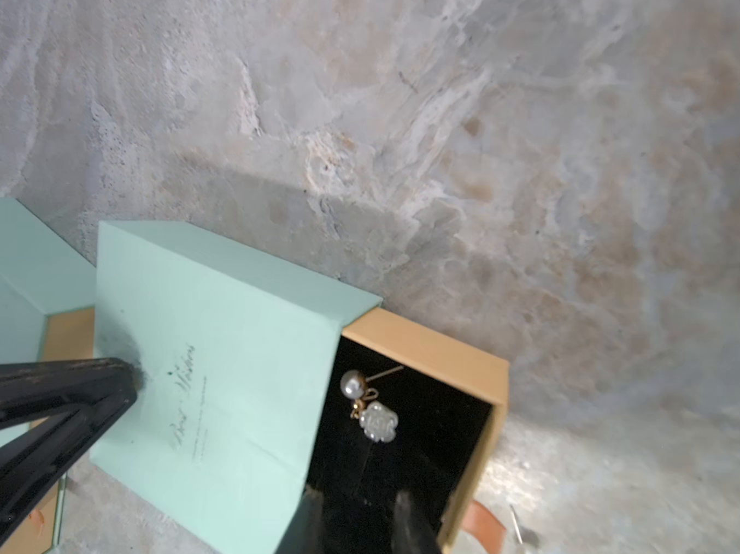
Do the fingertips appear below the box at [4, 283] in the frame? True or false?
true

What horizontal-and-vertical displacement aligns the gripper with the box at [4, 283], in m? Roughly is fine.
0.15 meters to the left; 0.03 meters up

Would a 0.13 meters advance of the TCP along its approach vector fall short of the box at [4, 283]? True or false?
false

